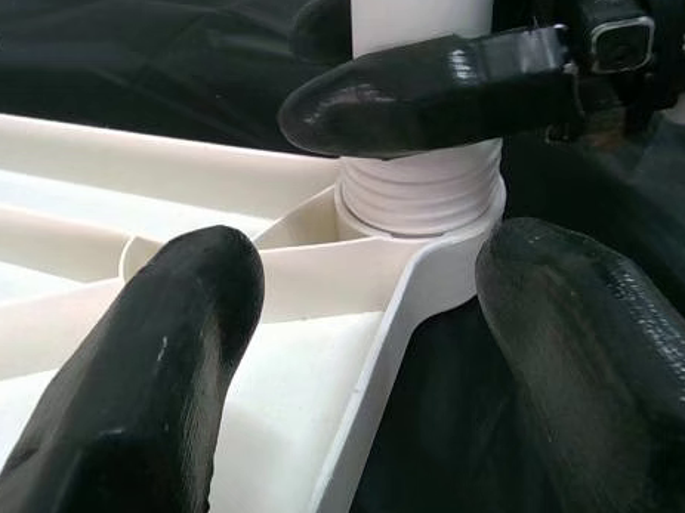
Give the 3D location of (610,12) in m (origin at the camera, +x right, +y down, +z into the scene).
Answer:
(0.055, -0.051, 0.123)

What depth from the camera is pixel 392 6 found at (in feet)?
0.47

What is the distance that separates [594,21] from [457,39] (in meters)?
0.03

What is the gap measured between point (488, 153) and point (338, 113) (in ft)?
0.16

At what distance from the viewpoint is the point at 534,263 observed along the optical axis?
3.24 inches

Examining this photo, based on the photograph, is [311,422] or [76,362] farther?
[311,422]

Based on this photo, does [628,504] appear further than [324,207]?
No

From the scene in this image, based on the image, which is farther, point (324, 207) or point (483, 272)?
point (324, 207)

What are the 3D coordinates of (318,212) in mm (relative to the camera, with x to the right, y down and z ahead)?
(-8, -15, 201)

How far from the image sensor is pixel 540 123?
13.9cm

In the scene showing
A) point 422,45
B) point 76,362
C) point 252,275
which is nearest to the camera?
point 76,362

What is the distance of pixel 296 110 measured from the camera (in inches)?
6.08

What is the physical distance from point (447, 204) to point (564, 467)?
10.6 cm

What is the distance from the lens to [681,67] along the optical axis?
0.13 meters

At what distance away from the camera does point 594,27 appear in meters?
0.12

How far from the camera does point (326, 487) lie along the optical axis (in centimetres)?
13.2

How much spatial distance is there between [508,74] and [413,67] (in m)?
0.02

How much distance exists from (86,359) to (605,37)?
0.376ft

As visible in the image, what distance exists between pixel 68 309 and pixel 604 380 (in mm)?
155

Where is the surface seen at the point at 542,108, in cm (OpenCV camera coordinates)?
(4.5, -3.3, 13.5)

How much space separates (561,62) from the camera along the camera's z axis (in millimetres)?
129

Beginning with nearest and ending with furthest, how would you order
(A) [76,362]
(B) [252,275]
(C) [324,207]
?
(A) [76,362] < (B) [252,275] < (C) [324,207]

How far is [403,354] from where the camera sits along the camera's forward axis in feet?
0.57
